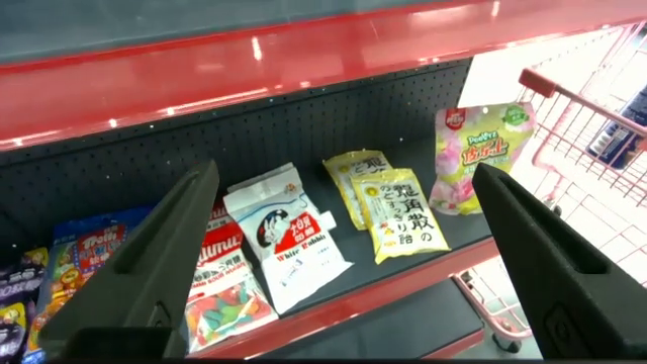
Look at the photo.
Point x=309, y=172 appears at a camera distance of 68.8 cm.
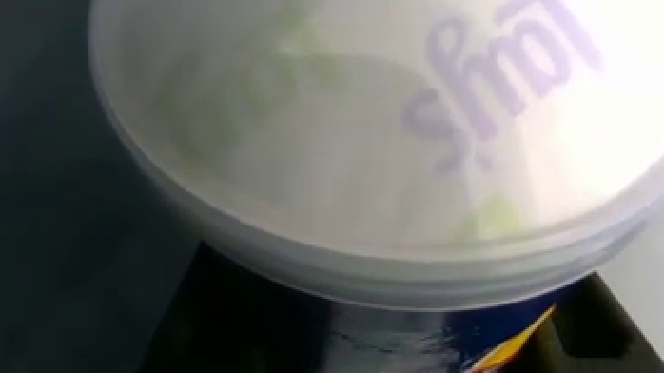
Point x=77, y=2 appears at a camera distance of 31.6 cm.
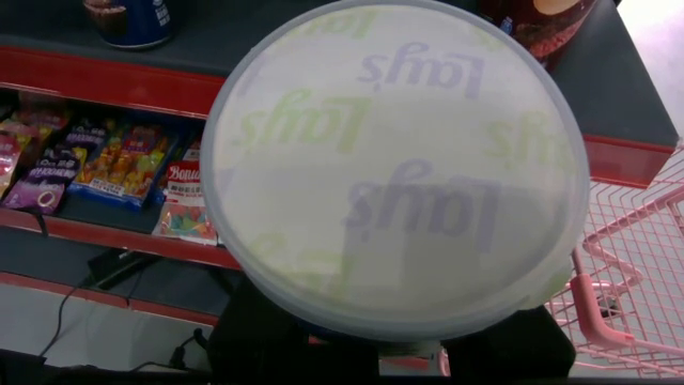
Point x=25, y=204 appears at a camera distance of 68.6 cm.
